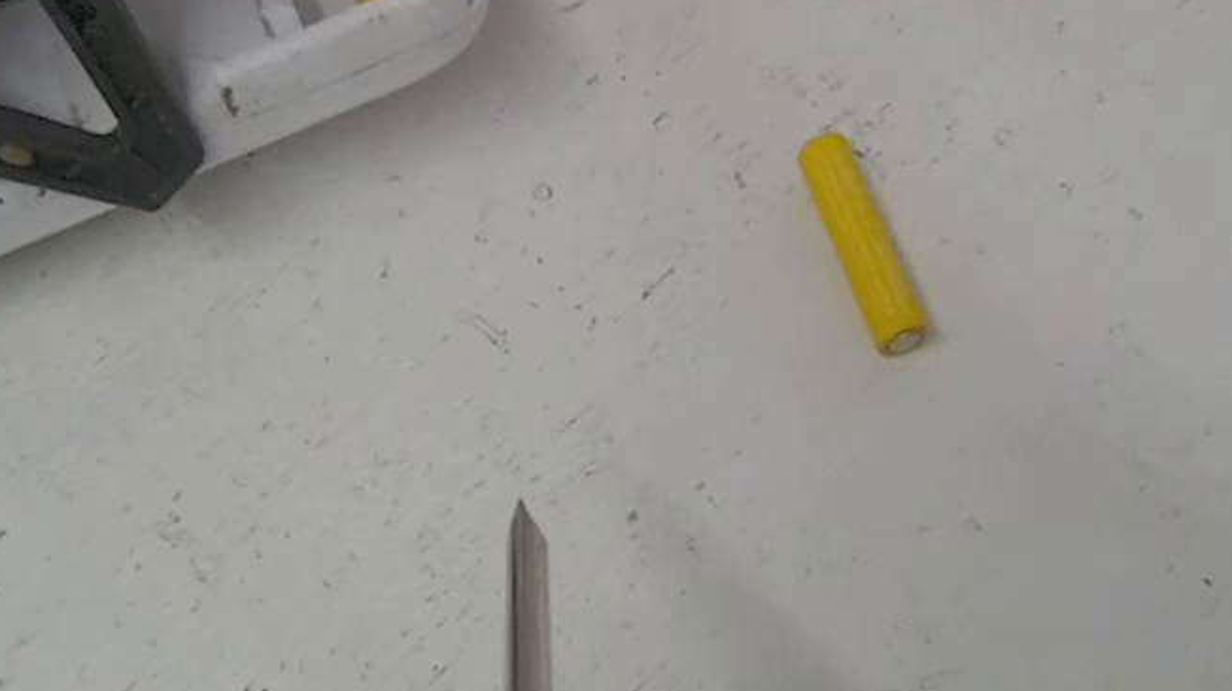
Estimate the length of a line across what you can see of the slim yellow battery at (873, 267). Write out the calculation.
Real size ≈ 4.4 cm
Edge pixels: (818, 136), (909, 350)
Apparent size = √((909 − 818)² + (350 − 136)²) = 233 px
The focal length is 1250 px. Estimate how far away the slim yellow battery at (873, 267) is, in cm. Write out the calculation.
Depth = focal length × real size ÷ apparent size = 1250 × 4.4 ÷ 233 = 23.6 cm
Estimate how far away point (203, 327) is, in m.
0.238
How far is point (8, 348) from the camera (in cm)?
23.7
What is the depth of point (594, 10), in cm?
27.6
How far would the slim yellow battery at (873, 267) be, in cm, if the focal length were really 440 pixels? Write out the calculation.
Depth = focal length × real size ÷ apparent size = 440 × 4.4 ÷ 233 = 8.3 cm
